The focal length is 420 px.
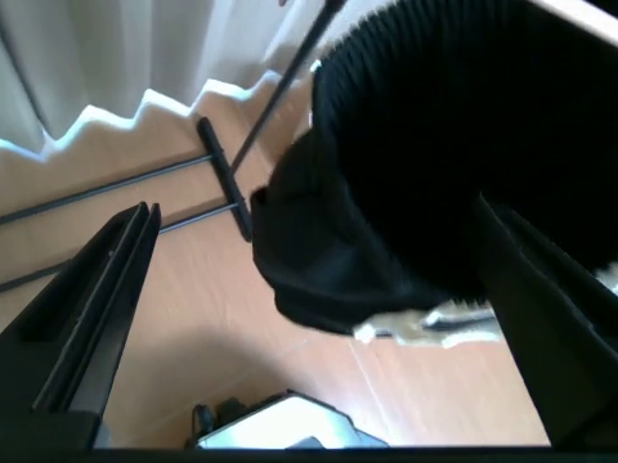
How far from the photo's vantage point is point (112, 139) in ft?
3.910

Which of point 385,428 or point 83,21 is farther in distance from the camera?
point 385,428

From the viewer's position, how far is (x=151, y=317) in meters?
1.102

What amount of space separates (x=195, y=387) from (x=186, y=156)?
2.211 ft

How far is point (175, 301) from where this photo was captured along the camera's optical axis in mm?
1137

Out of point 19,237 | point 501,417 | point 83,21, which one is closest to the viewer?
point 83,21

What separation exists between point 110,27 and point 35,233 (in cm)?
57.3

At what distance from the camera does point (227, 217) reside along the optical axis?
1.254 metres

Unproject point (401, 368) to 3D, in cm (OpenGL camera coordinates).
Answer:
(28.7, -43.3, -134.0)

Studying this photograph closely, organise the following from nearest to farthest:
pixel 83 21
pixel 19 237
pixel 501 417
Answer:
pixel 83 21
pixel 19 237
pixel 501 417

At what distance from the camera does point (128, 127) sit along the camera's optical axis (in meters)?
1.218

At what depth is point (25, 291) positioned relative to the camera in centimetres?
100.2

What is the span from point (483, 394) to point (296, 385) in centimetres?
66.1

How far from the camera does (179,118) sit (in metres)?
1.287

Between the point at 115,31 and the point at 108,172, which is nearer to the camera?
the point at 115,31

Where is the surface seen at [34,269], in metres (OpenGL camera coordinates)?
(-0.707, -0.098, -1.022)

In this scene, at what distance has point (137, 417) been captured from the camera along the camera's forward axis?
1.027m

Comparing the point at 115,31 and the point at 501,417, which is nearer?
the point at 115,31

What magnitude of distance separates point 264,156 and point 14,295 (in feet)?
2.638

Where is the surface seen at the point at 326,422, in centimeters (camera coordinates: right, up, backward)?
(3.8, -43.3, -94.7)

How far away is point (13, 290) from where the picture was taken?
99.3 cm

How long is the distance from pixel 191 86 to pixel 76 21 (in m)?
0.400

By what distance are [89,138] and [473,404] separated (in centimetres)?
145.9
